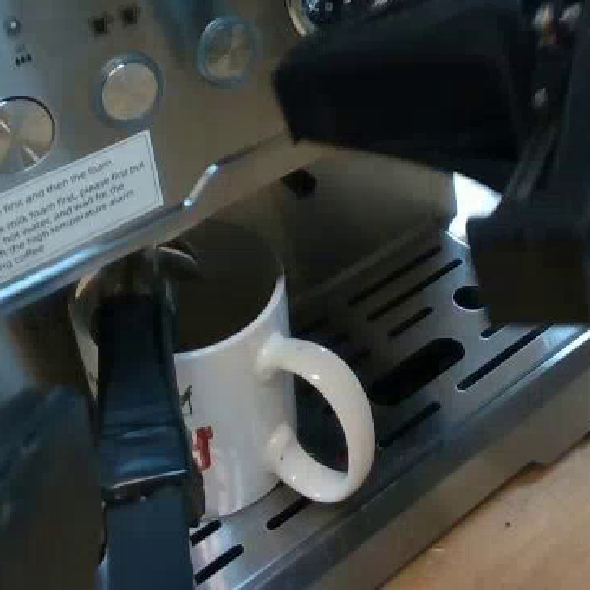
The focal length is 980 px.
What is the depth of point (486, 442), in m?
0.433
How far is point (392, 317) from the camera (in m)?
0.486
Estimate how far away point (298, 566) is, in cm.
38.2
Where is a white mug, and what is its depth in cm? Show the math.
Location: (234, 386)
Endpoints: (242, 230), (291, 487)
Apparent span = sqrt((291 - 242)^2 + (487 - 230)^2) = 262 px
True span: about 10.3 cm
Depth = focal length * true span / apparent span = 980 * 10.3 / 262 = 38.5 cm
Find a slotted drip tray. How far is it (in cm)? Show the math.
Location: (462, 387)
Endpoints: (307, 307), (457, 519)
Apparent span = sqrt((457 - 307)^2 + (519 - 307)^2) = 260 px
True span: about 12.6 cm
Depth = focal length * true span / apparent span = 980 * 12.6 / 260 = 47.5 cm
